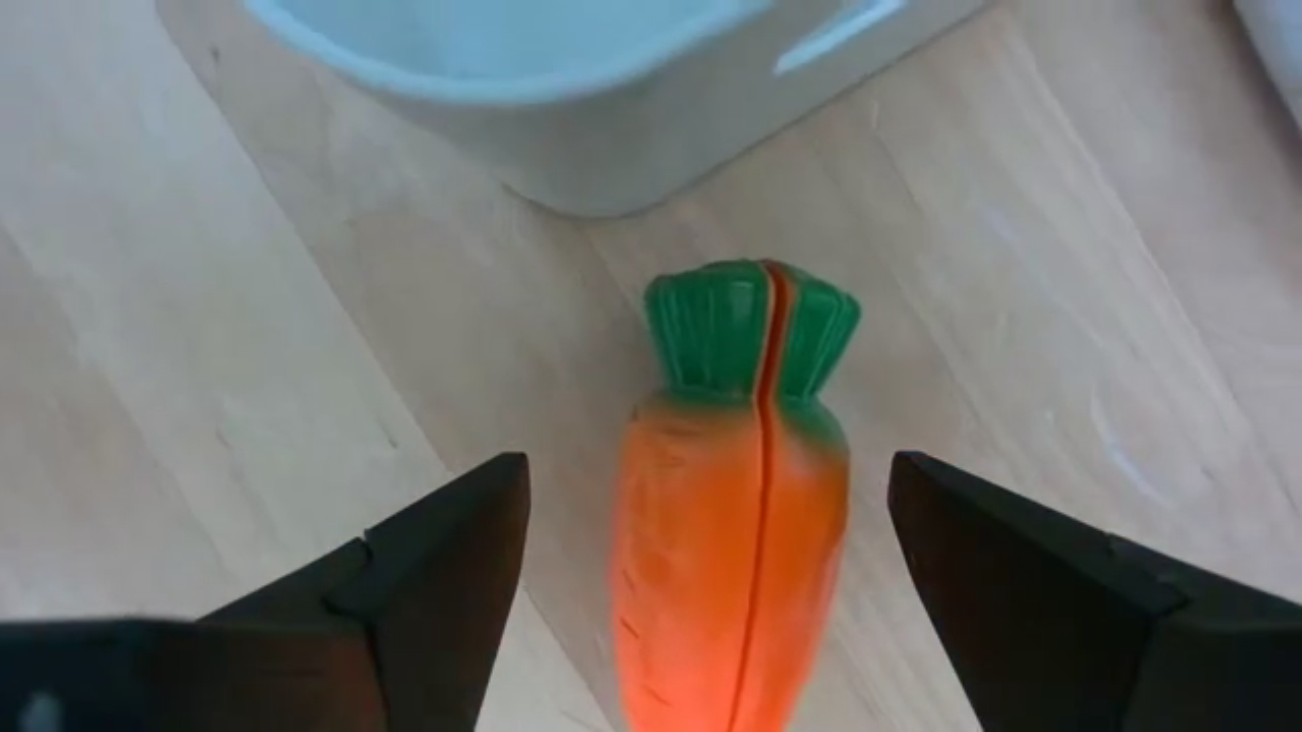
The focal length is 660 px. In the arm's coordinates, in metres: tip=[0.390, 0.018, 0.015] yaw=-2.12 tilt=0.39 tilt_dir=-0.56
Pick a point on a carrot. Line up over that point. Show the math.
Carrot: at (733, 529)
Spot straight below the gripper: (717, 487)
Error right in the picture ≈ 0.000 m
Error up in the picture ≈ -0.004 m
Picture right, in the arm's axes = (cos(yaw), sin(yaw)) = (cos(-2.12), sin(-2.12)) = (-0.522, -0.853)
Picture up, in the arm's axes = (-sin(yaw), cos(yaw)) = (0.853, -0.522)
Move = error right · picture right + error up · picture up = 0.000 · (-0.522, -0.853) + (-0.004) · (0.853, -0.522) = (-0.003, 0.002) m
Goal = tip + move = (0.390, 0.018) + (-0.003, 0.002) = (0.387, 0.020) m
Distance to move = √((-0.003)² + 0.002²) = 0.004 m
Lined up before the move (within 0.02 m)? 0.004 < 0.02, so yes
